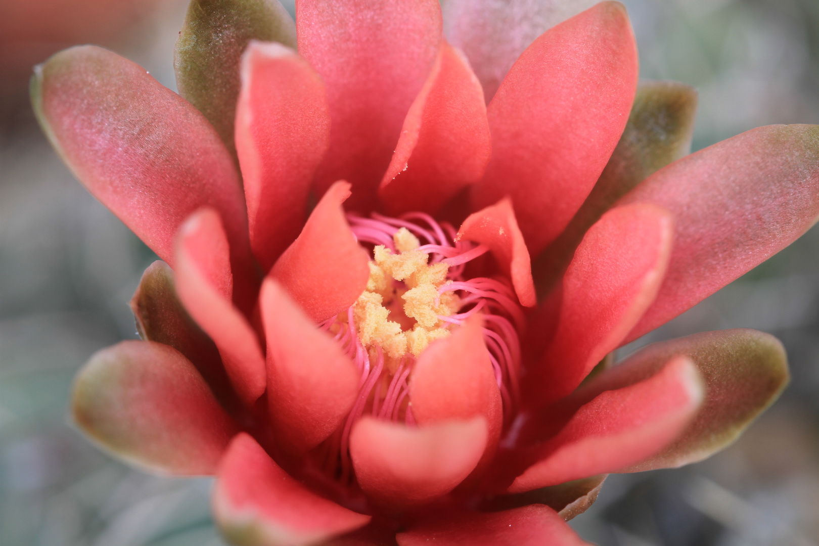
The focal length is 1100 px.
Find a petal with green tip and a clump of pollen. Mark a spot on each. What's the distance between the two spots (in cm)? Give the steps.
Petal with green tip: pixel (137, 147), depth: about 6.1 cm
Clump of pollen: pixel (404, 300), depth: about 6.8 cm
Offset across the image: about 1.7 cm
Depth offset = 6.8 - 6.1 = 0.7 cm
Straight-line distance = sqrt(offset across the image^2 + depth offset^2) = sqrt(1.7^2 + 0.7^2) = 1.8 cm
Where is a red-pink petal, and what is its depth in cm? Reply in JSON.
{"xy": [278, 142], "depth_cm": 6.2}
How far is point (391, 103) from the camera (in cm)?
6.8
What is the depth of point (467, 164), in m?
0.067
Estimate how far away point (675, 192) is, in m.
0.064
